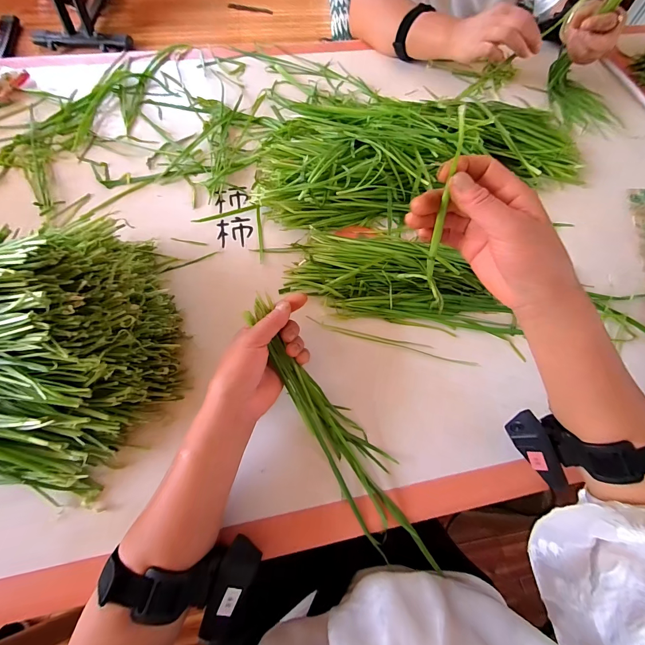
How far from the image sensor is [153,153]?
0.484m

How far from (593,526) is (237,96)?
2.298 ft

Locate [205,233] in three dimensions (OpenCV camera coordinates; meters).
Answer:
(-0.156, -0.121, 0.437)

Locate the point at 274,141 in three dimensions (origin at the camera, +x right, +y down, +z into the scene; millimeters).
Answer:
(-69, -261, 457)

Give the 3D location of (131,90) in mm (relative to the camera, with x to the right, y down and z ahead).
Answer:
(-314, -384, 530)

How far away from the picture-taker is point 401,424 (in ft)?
1.202

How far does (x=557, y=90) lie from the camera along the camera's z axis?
0.550 meters

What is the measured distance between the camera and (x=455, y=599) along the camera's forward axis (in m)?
0.295

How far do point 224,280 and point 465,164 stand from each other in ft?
0.988

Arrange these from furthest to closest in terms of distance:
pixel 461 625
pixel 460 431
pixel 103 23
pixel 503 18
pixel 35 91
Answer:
pixel 103 23 > pixel 35 91 > pixel 503 18 > pixel 460 431 > pixel 461 625

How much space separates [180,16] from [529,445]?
8.449 ft

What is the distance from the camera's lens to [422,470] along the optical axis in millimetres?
350

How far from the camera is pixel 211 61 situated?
1.876ft

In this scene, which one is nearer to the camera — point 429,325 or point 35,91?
point 429,325

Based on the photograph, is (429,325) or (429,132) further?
(429,132)

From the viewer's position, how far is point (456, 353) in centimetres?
38.5

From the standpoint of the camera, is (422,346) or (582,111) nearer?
(422,346)

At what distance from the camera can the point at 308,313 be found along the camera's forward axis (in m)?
0.393

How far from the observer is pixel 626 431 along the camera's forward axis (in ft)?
0.805

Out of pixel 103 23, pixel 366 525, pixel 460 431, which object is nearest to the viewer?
pixel 366 525

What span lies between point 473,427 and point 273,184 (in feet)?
1.260

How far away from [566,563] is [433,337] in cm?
23.0

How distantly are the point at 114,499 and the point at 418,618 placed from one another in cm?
28.9
